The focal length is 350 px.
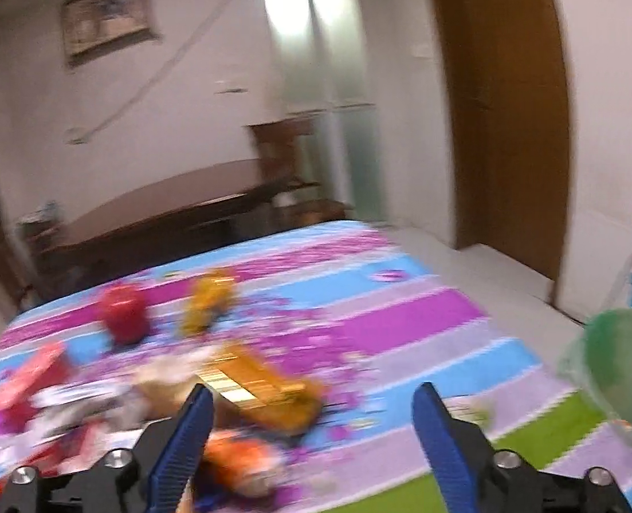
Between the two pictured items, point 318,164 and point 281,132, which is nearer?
point 281,132

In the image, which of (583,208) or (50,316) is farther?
(583,208)

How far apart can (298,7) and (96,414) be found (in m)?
2.472

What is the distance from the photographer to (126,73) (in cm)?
170.6

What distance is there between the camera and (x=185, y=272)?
56.9 centimetres

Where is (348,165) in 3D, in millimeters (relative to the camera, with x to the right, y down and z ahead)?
(223, -637, 2406)

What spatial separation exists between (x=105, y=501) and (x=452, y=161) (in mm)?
2109

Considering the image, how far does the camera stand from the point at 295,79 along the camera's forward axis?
2.088 m

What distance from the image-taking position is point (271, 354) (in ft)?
1.124

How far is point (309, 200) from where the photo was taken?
2.179 metres

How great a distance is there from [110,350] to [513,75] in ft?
6.419

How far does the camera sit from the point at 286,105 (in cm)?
209.5

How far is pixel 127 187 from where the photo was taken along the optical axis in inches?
76.04

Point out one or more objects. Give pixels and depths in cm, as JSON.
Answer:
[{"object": "table", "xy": [428, 319], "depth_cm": 35.7}, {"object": "gold packet", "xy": [256, 382], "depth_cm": 26.1}, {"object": "orange wrapper", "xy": [239, 465], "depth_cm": 19.5}]

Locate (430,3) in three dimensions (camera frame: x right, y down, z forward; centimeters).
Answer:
(63.8, -146.7, 154.8)

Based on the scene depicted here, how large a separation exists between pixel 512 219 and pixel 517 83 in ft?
2.525

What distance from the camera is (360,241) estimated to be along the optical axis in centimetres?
57.8

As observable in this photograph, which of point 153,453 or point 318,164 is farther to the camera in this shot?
point 318,164
